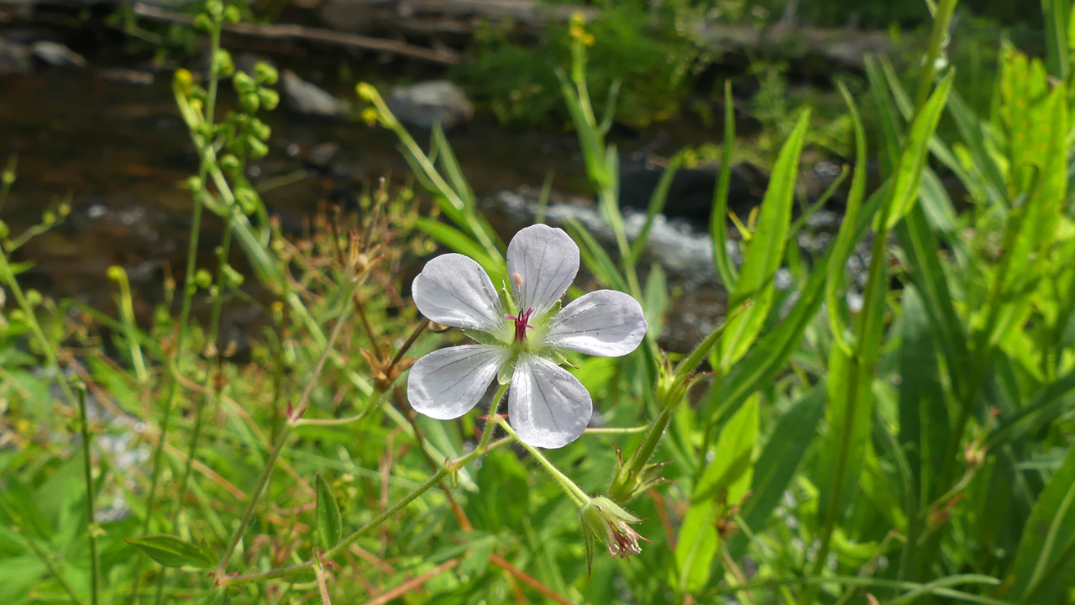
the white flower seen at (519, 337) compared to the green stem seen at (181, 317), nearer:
The white flower
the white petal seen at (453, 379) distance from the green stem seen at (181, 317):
7 cm
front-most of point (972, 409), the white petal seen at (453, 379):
The white petal seen at (453, 379)
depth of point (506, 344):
12 cm
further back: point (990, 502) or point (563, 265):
Point (990, 502)
